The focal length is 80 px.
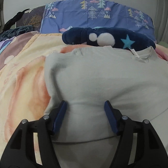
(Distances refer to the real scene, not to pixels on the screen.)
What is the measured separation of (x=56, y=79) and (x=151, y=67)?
10.34 inches

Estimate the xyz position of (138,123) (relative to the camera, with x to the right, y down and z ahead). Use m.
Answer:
(0.062, 0.046, 0.067)

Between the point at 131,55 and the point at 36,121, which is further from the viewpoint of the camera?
the point at 131,55

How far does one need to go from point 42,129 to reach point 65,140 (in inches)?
1.53

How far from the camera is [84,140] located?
81mm

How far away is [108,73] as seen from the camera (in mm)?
146

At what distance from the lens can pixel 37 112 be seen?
10.1 cm

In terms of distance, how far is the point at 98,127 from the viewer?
9.2 cm

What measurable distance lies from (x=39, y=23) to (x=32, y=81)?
898 mm

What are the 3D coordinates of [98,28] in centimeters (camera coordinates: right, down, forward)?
(5.2, -20.6, 24.1)

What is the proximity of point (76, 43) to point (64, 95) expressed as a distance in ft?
0.711

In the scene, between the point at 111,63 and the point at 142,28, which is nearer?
the point at 111,63

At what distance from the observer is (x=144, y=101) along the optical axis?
0.118 metres

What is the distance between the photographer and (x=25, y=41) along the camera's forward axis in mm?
344

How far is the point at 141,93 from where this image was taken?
12.8 centimetres

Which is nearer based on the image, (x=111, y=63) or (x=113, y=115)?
(x=113, y=115)

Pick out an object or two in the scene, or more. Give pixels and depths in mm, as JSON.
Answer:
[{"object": "peach blanket", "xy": [20, 84], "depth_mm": 134}, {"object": "navy star-patterned garment", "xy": [110, 37], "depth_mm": 225}, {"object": "pale grey shirt", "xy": [110, 77], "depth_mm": 138}]

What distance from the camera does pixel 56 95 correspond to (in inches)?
4.48
